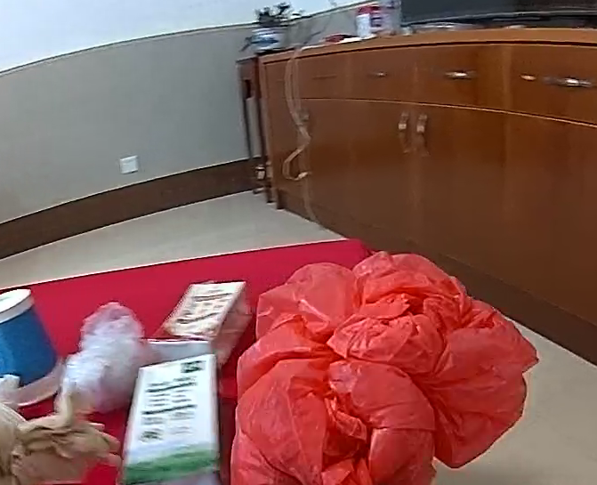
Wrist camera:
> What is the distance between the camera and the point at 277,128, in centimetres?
245.6 cm
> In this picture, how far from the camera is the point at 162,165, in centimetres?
292.9 cm
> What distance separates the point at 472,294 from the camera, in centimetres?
150.4 cm
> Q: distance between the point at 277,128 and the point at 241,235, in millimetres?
516 mm
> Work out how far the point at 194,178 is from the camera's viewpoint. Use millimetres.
3016 mm
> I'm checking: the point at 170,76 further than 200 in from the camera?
no
